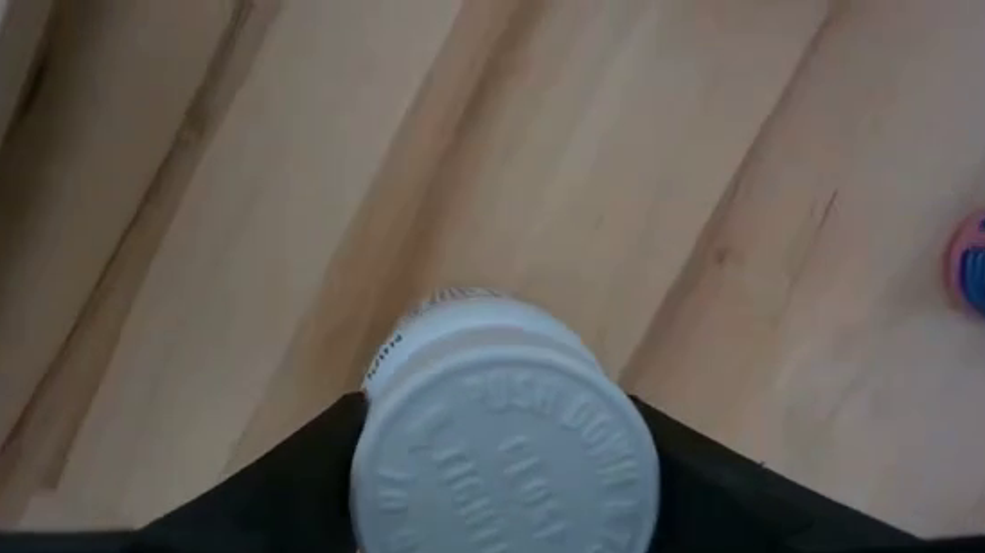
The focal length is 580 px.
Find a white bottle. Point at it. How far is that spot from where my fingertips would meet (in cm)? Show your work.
Where the fingertips would meet: at (494, 430), depth ≈ 11.0 cm
White bottle: at (505, 492), depth ≈ 8.3 cm
Ahead = object depth - fingertip depth = 8.3 - 11.0 = -2.7 cm
Right of the fingertips ≈ -0.1 cm
Down from the fingertips ≈ 0.4 cm
Distance = √(ahead² + right² + down²) = √((-2.7)² + (-0.1)² + 0.4²) = 2.7 cm
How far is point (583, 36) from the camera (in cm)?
16.4
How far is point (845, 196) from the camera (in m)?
0.176
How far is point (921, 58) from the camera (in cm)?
17.3
